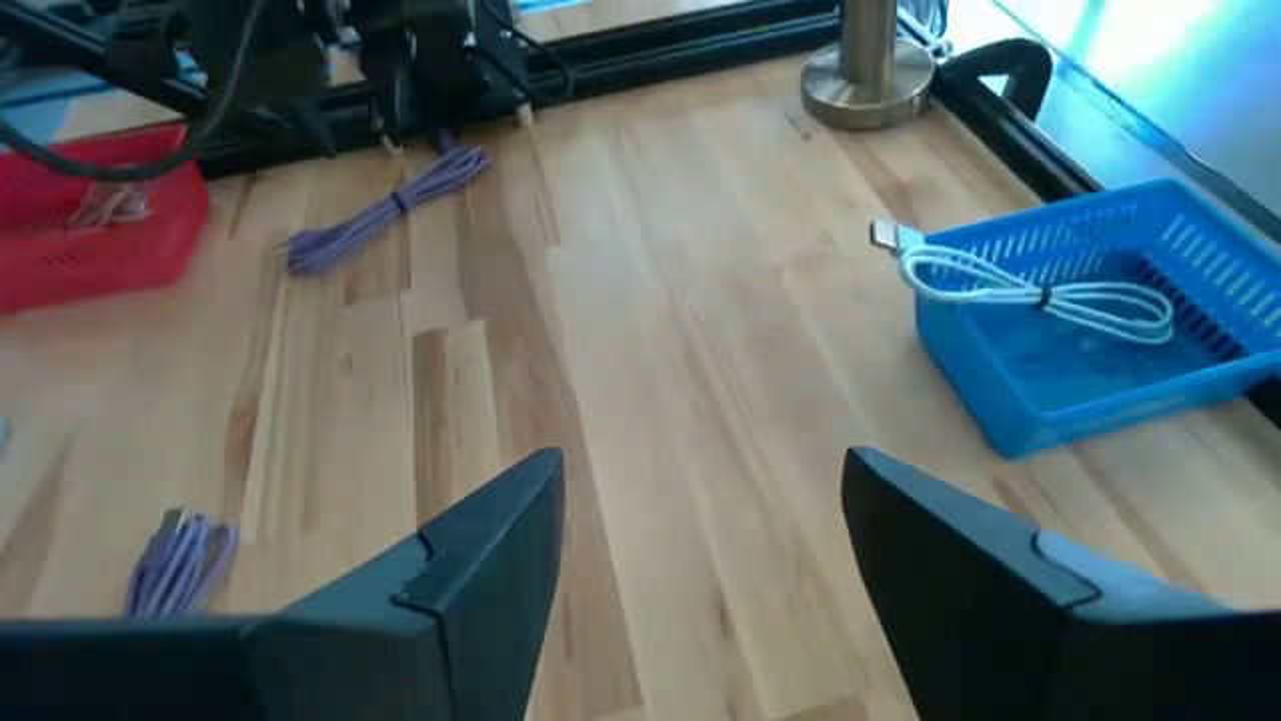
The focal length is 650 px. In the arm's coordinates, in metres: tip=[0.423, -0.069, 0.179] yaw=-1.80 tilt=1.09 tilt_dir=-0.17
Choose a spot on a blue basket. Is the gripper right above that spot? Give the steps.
Blue basket: at (1055, 383)
Where the gripper would land: below the image
Error right in the image: about 0.177 m
Error up in the image: about 0.153 m
Image right, in the arm's axes = (cos(yaw), sin(yaw)) = (cos(-1.80), sin(-1.80)) = (-0.227, -0.974)
Image up, in the arm's axes = (-sin(yaw), cos(yaw)) = (0.974, -0.227)
Move = error right * image right + error up * image up = 0.177 * (-0.227, -0.974) + 0.153 * (0.974, -0.227) = (0.109, -0.207) m
Target = tip + move = (0.423, -0.069) + (0.109, -0.207) = (0.532, -0.276) m
Length of the move = sqrt(0.109^2 + (-0.207)^2) = 0.234 m
Lined up (within 0.02 m)? 0.234 >= 0.02, so no
